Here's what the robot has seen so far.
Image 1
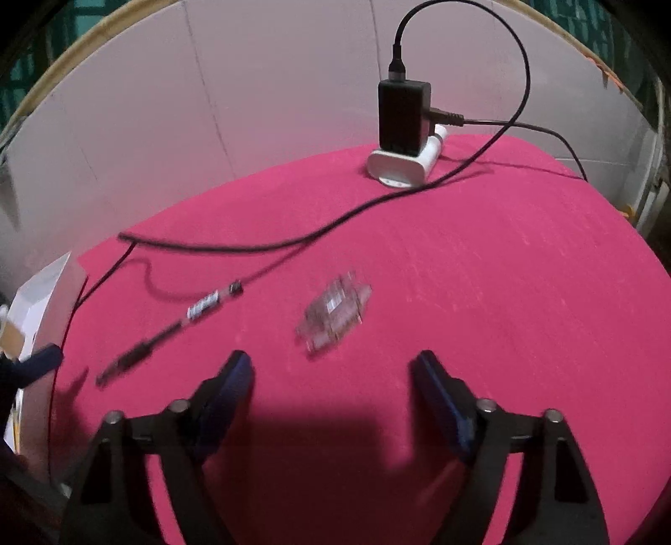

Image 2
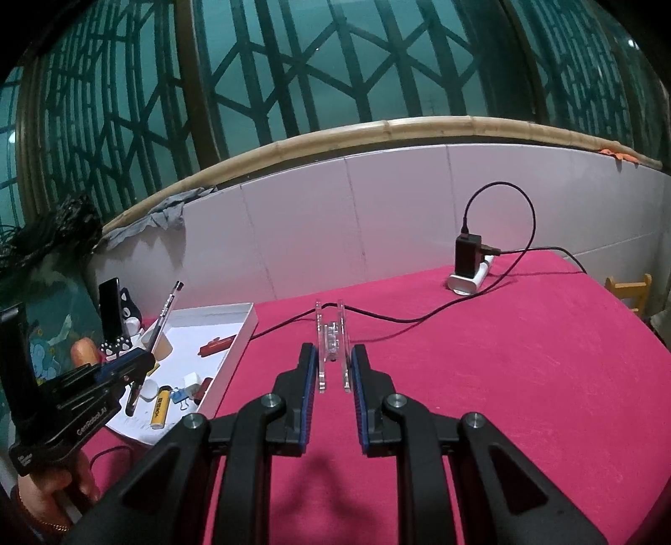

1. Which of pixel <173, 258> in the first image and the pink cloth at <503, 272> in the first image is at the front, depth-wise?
pink cloth at <503, 272> in the first image
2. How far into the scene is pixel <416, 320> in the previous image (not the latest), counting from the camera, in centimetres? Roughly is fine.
14
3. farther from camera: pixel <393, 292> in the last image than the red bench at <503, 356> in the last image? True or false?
True
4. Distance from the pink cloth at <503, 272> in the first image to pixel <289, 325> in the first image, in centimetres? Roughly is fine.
14
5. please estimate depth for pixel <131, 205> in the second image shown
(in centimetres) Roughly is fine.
65
